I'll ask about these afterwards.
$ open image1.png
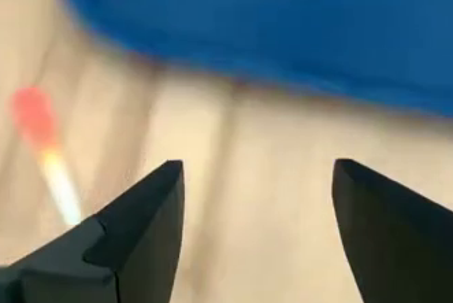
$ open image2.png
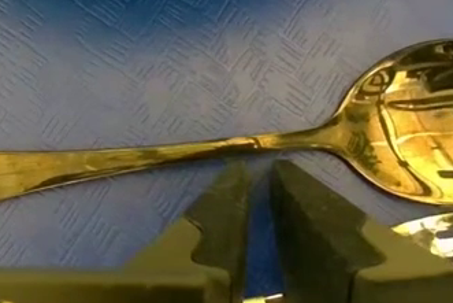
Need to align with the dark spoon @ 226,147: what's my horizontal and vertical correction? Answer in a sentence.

Centering the claw on the dark spoon @ 226,147 means moving it 8 millimetres to the left and 8 millimetres up.

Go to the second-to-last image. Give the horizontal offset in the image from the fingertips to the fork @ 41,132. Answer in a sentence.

Laterally, the fork @ 41,132 lies away from the gripper tips by 109 millimetres to the left.

